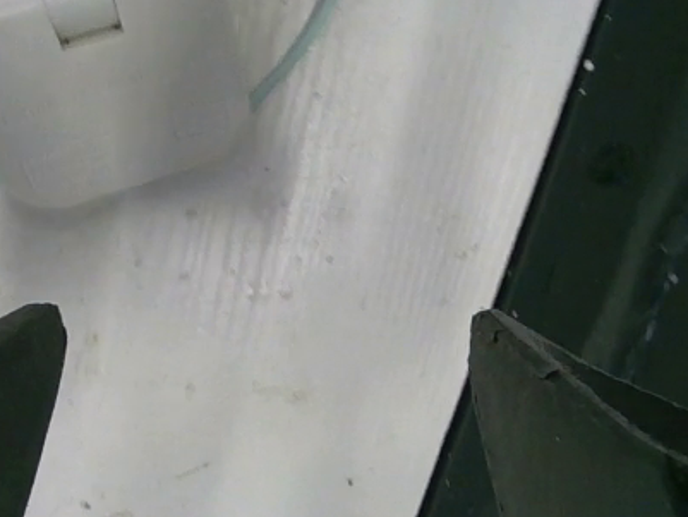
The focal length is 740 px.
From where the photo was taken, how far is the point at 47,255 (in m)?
0.202

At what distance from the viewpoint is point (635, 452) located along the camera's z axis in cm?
8.0

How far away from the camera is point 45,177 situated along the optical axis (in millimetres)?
177

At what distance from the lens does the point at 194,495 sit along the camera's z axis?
244 mm

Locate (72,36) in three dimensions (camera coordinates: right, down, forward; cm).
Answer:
(-6.2, -5.0, 16.3)

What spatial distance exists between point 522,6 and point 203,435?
0.165 m

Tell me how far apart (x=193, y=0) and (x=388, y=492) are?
182 millimetres

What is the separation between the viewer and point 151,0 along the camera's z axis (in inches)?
6.49

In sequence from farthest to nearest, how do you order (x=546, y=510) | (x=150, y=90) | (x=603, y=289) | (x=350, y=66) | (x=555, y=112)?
(x=603, y=289), (x=555, y=112), (x=350, y=66), (x=150, y=90), (x=546, y=510)

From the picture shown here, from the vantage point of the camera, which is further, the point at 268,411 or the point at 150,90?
the point at 268,411

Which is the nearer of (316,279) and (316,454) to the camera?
(316,279)

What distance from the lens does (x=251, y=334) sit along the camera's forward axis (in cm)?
23.0

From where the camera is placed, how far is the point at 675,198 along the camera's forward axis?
0.264 meters

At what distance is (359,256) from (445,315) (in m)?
0.039

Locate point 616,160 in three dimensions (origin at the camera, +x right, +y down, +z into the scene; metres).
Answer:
(0.090, -0.033, 0.253)

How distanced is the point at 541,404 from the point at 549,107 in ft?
0.494

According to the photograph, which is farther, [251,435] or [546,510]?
[251,435]

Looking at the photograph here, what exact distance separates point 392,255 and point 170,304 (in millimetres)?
71

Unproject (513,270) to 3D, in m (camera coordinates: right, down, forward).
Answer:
(0.057, 0.004, 0.255)

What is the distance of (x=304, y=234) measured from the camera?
22.5 centimetres

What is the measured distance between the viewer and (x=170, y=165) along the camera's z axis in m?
0.188

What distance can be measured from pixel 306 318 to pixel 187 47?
96 mm

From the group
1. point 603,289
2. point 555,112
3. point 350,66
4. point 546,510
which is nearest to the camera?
point 546,510
